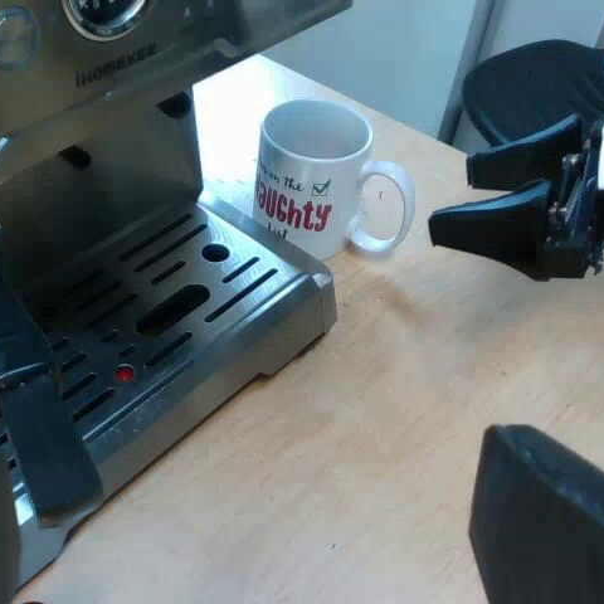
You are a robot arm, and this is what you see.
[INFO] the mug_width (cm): 10.8
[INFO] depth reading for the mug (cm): 52.0
